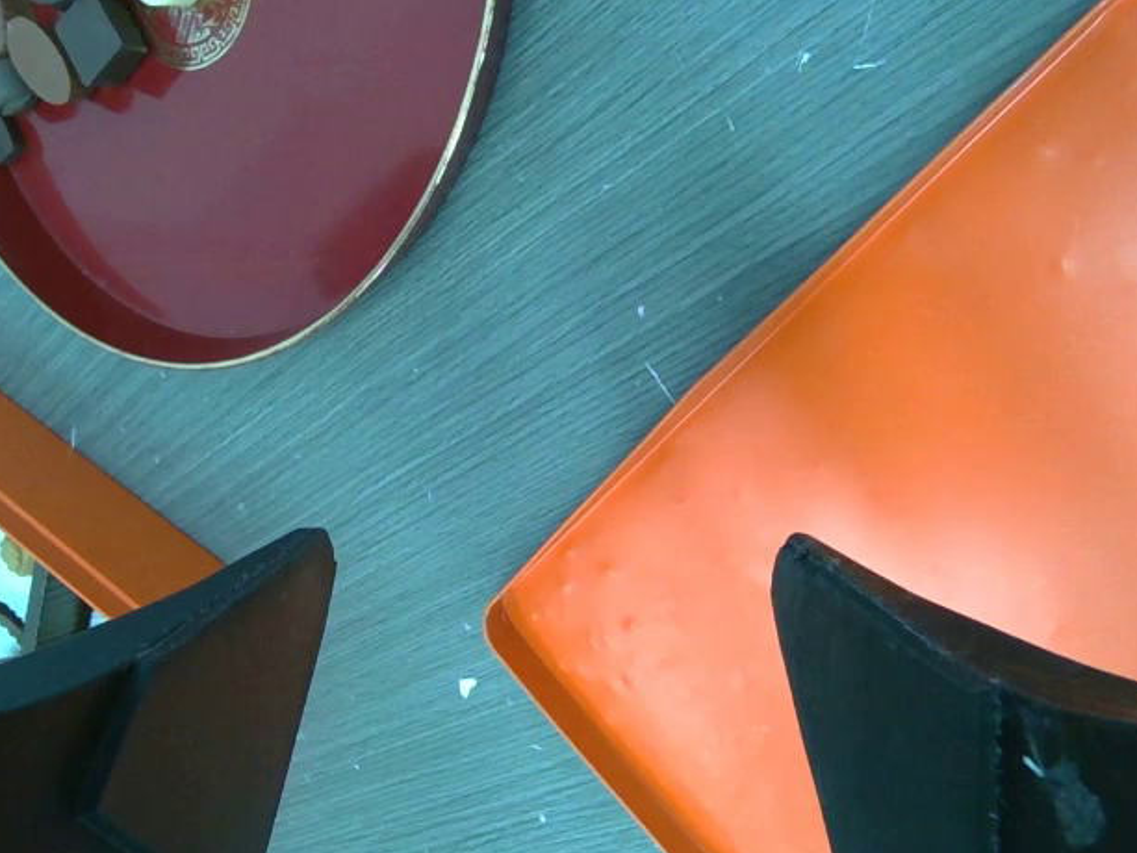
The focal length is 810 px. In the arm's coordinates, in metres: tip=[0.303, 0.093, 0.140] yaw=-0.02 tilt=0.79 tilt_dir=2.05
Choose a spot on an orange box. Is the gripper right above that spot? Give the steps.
Orange box: at (1037, 401)
Going straight down, the gripper lands at: (720, 437)
Gap right in the picture ≈ 0.090 m
Gap up in the picture ≈ 0.017 m
Picture right, in the arm's axes = (cos(yaw), sin(yaw)) = (cos(-0.02), sin(-0.02)) = (1.000, -0.020)
Picture up, in the arm's axes = (-sin(yaw), cos(yaw)) = (0.020, 1.000)
Move = gap right × picture right + gap up × picture up = 0.090 × (1.000, -0.020) + 0.017 × (0.020, 1.000) = (0.090, 0.015) m
New position = tip + move = (0.303, 0.093) + (0.090, 0.015) = (0.393, 0.108) m
Distance to move = √(0.090² + 0.015²) = 0.091 m
Lined up (within 0.02 m)? 0.091 ≥ 0.02, so no
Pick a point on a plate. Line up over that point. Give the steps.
Plate: at (219, 193)
Going straight down, the gripper lands at: (720, 437)
Gap right in the picture ≈ -0.206 m
Gap up in the picture ≈ 0.086 m
Picture right, in the arm's axes = (cos(yaw), sin(yaw)) = (cos(-0.02), sin(-0.02)) = (1.000, -0.020)
Picture up, in the arm's axes = (-sin(yaw), cos(yaw)) = (0.020, 1.000)
Move = gap right × picture right + gap up × picture up = -0.206 × (1.000, -0.020) + 0.086 × (0.020, 1.000) = (-0.204, 0.090) m
New position = tip + move = (0.303, 0.093) + (-0.204, 0.090) = (0.099, 0.183) m
Distance to move = √((-0.204)² + 0.090²) = 0.223 m
Lined up to begin with (within 0.02 m)? 0.223 ≥ 0.02, so no
